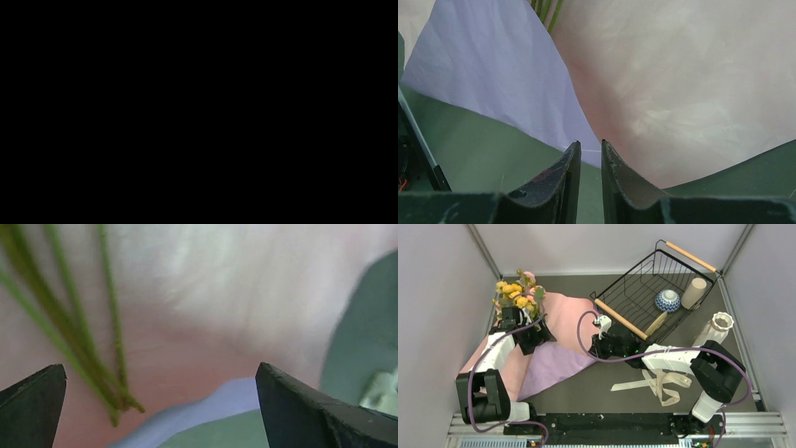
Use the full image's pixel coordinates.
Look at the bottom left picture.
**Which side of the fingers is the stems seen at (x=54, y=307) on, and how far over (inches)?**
Left: 2.4 inches.

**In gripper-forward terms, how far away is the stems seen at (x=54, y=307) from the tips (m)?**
Around 0.050 metres.

